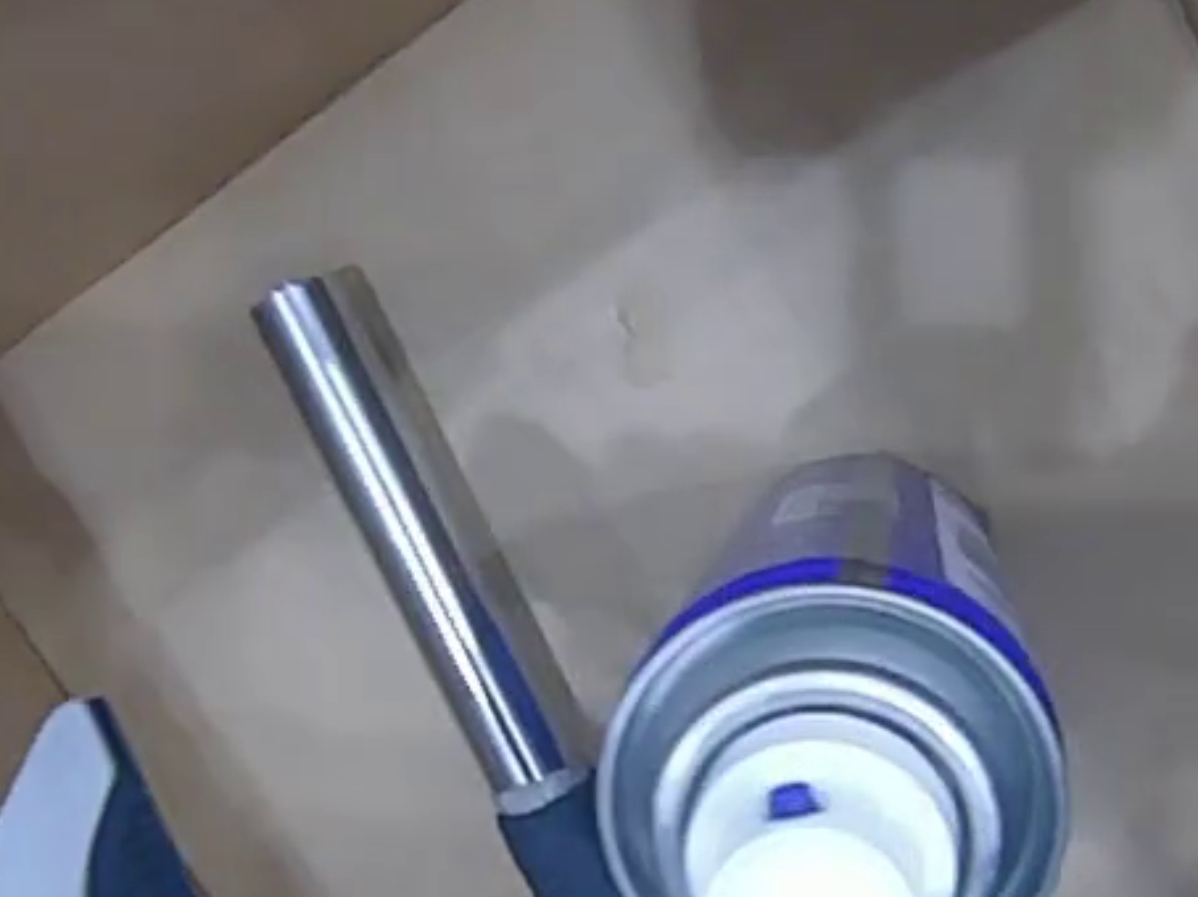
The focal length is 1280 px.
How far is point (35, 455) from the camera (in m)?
0.23
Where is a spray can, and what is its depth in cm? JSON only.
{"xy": [827, 763], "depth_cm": 10.4}
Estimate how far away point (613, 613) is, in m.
0.22
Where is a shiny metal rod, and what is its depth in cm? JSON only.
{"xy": [357, 397], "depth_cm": 20.0}
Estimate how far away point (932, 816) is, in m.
0.10
